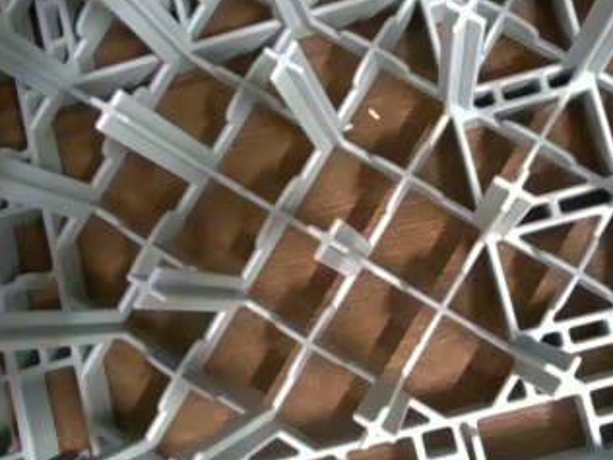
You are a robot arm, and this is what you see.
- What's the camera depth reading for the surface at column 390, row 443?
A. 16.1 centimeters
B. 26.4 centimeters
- B. 26.4 centimeters
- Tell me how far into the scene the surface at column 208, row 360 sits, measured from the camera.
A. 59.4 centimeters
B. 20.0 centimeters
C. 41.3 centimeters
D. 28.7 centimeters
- D. 28.7 centimeters
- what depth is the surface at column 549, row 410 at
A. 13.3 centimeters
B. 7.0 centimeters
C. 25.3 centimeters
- C. 25.3 centimeters
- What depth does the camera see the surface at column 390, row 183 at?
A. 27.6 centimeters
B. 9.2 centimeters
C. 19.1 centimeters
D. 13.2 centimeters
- A. 27.6 centimeters
